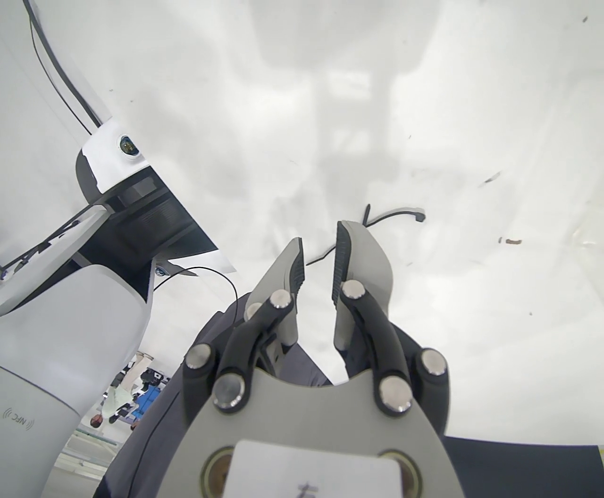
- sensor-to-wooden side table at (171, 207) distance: not in the image
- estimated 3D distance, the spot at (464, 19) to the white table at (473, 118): 3.6 centimeters
